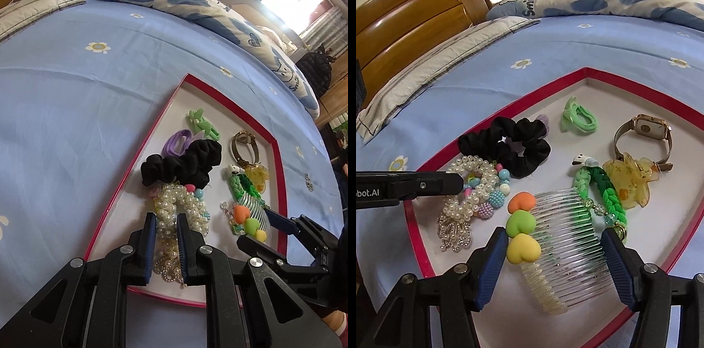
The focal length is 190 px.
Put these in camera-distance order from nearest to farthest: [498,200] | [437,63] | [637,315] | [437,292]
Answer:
[437,292]
[637,315]
[498,200]
[437,63]

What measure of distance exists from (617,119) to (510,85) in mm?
192

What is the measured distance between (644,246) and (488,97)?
29.4 centimetres

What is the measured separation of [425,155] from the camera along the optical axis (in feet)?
0.798

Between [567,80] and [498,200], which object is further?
[567,80]

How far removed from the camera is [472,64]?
449mm

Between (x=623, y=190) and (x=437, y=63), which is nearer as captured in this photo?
(x=623, y=190)

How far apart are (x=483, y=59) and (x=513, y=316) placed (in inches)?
21.61

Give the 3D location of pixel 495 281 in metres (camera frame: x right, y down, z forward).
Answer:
(-0.019, 0.053, 0.085)

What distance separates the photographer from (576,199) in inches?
4.85

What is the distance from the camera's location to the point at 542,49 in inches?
14.95

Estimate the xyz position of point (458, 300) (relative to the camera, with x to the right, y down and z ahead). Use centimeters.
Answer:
(-2.8, 4.5, 5.6)

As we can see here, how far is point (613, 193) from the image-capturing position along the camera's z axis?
128mm

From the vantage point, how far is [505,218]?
6.08 inches

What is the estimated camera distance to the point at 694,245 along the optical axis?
96 mm

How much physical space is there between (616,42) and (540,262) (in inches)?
17.89

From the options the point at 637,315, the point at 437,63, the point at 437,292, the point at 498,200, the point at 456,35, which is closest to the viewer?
the point at 437,292

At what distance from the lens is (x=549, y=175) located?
0.559 ft

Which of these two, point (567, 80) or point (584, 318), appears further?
point (567, 80)

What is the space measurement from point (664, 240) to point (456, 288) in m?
0.133

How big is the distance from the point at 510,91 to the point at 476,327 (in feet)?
0.989

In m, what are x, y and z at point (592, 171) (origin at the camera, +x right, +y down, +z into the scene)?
(0.049, -0.002, 0.146)

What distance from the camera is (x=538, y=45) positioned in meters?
0.406
